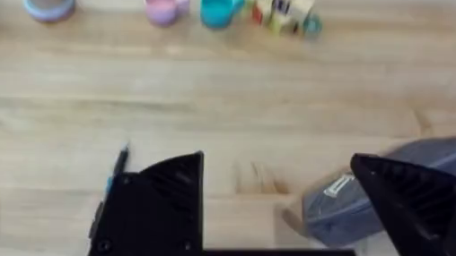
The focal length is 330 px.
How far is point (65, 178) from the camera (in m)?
0.44
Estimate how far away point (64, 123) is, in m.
0.47
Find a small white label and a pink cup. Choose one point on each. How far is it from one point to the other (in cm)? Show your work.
Small white label: at (344, 179), depth ≈ 39.7 cm
Pink cup: at (166, 3), depth ≈ 53.6 cm
Gap across the image ≈ 35.7 cm
Depth gap = 53.6 − 39.7 = 13.9 cm
Distance = √(gap across the image² + depth gap²) = √(35.7² + 13.9²) = 38.3 cm
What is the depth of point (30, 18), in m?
0.55
